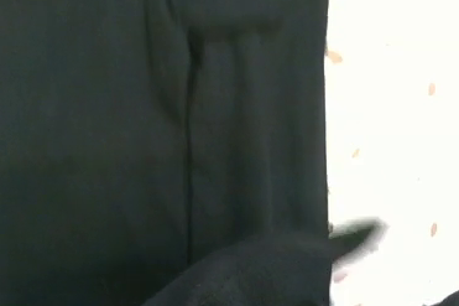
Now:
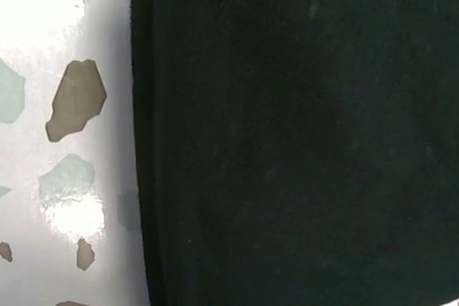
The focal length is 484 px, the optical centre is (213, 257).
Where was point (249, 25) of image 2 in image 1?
[36, 198]
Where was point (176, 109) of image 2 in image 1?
out of view
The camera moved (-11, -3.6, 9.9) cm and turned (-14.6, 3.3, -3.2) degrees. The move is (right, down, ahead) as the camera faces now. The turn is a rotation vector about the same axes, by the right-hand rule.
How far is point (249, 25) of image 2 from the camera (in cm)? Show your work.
Match in image 1: (36, 198)
Lens distortion: small
Corrected for the turn = (36, 198) rotated by (14.6, -3.3, 3.2) degrees = (-3, 51)
Parallax in x = -3 - 249 = -252 px
Pixels from centre = -3 - 213 = -216 px
Depth = (focal length * move right - pixels from centre * move ahead) / parallax = (484 * (-11) - (-216) * 9.9) / (-252) = (-5324 - (-2138.4)) / (-252) = -3185.6 / (-252) = 12.6 cm
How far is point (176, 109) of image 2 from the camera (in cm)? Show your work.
Match in image 1: out of view, so can't triangulate
Depth ~ 12.3 cm
